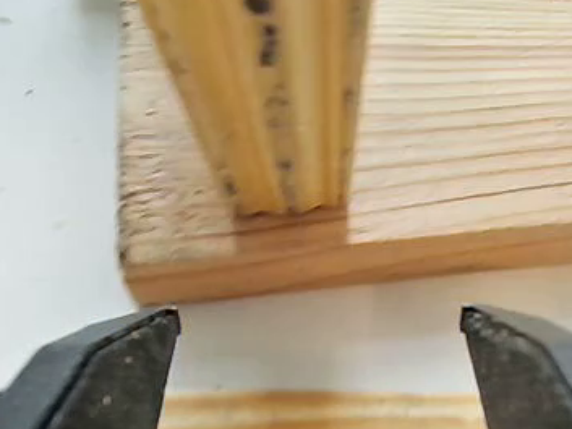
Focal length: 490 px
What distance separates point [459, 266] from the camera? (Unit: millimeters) In camera coordinates, point [459, 266] has a depth of 146 millimeters.
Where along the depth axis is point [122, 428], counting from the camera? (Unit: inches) The camera is separated from point [122, 428] by 2.9 inches.
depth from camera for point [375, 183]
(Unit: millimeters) Looking through the camera, point [375, 183] is about 140 millimeters away.
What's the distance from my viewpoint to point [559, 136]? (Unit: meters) Relative to the camera, point [559, 136] sits at a depth of 0.151 meters.
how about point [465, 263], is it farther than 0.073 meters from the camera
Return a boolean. true
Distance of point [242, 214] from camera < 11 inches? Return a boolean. true
